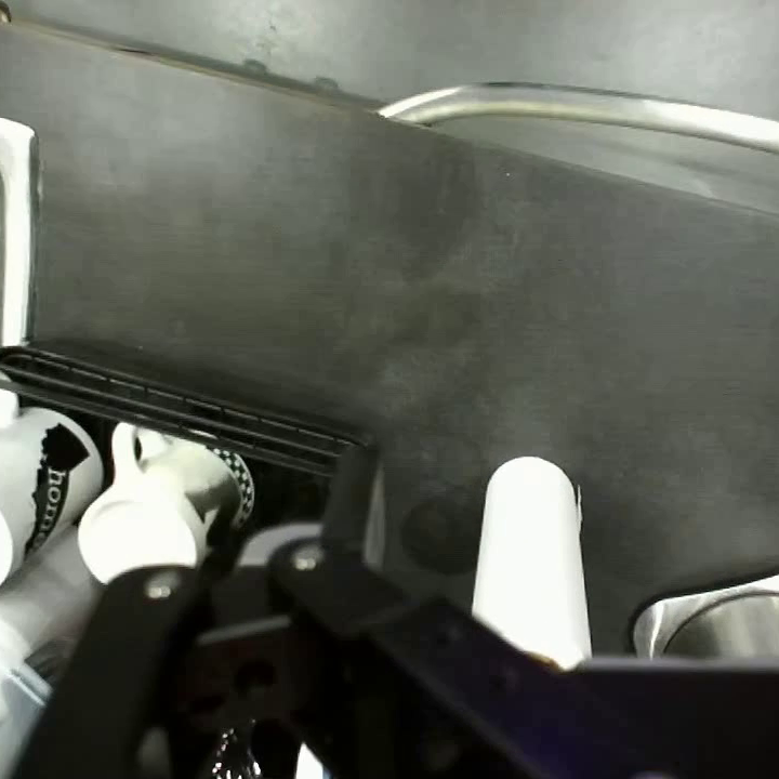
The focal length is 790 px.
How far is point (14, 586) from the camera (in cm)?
50.1
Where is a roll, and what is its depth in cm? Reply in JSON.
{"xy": [528, 577], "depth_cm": 43.3}
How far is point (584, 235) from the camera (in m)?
0.521
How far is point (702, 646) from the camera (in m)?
0.569
